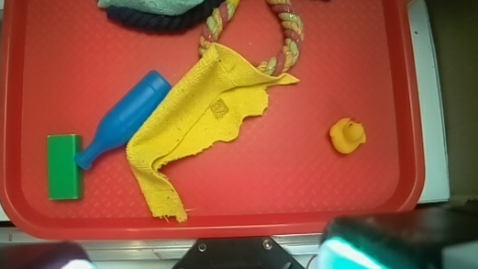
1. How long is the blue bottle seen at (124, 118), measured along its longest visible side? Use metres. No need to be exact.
0.11 metres
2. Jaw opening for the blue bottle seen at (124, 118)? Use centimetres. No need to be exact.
3 centimetres
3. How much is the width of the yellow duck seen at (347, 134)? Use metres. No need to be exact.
0.03 metres
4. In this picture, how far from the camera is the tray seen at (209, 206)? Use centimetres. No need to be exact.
29 centimetres
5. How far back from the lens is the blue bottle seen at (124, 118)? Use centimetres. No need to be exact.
27 centimetres
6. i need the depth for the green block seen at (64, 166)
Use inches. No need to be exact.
11 inches
